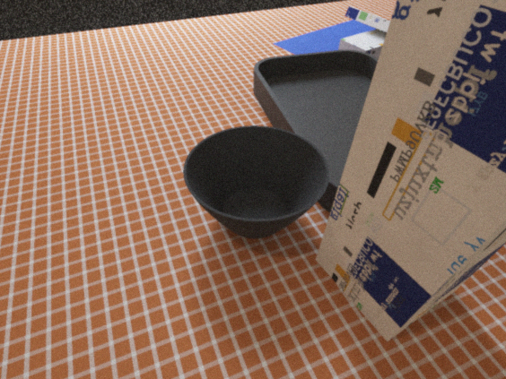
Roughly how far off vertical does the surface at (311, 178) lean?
Approximately 25 degrees
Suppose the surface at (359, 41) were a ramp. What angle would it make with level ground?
Approximately 1 degree
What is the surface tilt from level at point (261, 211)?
Approximately 0 degrees
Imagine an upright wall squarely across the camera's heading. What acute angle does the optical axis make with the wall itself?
Approximately 46 degrees
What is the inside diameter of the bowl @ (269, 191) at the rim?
Approximately 11.5 centimeters
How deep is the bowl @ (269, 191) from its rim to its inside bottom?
Approximately 5.4 centimeters
